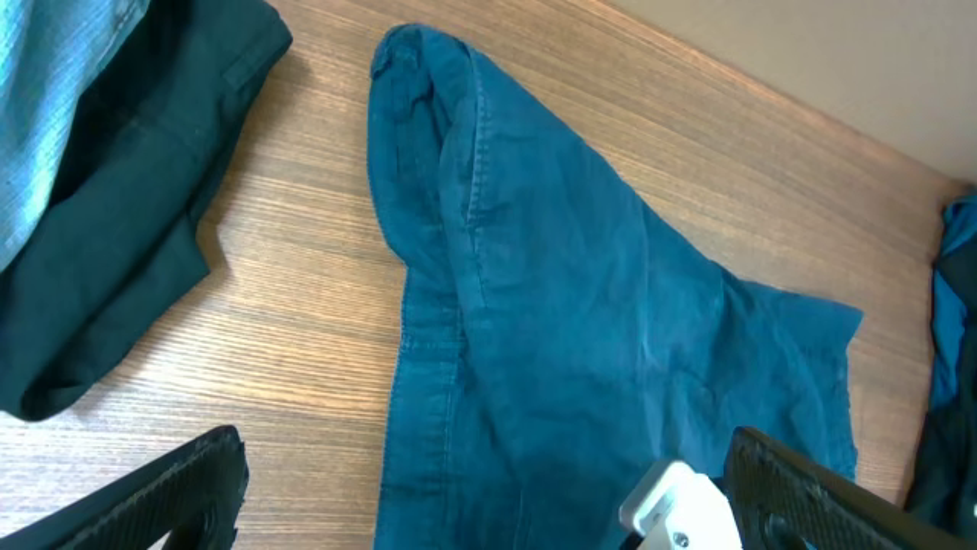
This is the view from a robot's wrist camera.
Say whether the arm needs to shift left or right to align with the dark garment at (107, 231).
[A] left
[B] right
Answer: A
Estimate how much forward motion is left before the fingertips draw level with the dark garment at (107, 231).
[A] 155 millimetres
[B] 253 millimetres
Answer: A
